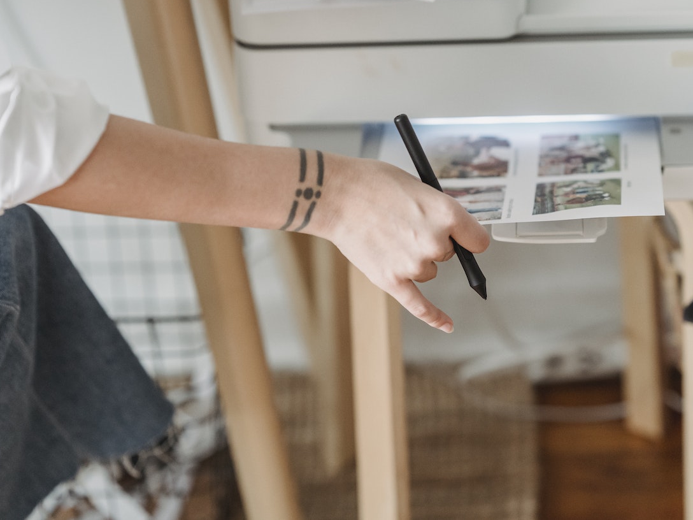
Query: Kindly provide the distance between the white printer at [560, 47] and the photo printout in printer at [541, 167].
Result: I'd say 10.1 cm.
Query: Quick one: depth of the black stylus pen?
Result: It's about 98.8 cm away.
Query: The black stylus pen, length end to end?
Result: close to 14.0 cm
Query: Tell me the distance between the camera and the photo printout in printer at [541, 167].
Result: I'd say 103.9 cm.
